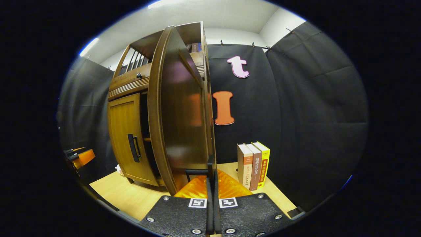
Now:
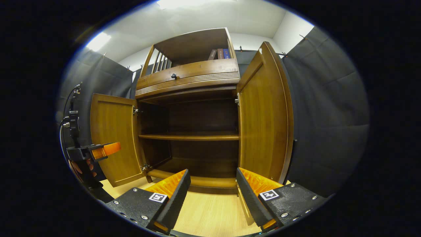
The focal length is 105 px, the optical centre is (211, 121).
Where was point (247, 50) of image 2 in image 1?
[228, 44]
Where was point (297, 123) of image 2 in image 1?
[280, 119]
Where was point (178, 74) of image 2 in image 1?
[144, 73]
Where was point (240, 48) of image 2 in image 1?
[220, 42]
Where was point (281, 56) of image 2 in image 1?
[264, 50]
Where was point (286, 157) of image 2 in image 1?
moved
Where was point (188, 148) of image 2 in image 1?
hidden
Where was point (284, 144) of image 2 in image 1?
moved
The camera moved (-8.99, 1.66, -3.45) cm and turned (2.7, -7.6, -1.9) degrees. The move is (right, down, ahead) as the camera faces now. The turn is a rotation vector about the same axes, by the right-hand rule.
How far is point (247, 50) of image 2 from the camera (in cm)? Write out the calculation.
In image 1: (228, 44)
Lens distortion: too large to triangulate
Estimated depth ≈ 95.2 cm
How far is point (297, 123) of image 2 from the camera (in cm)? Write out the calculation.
In image 1: (280, 119)
Lens distortion: too large to triangulate
Estimated depth ≈ 78.8 cm
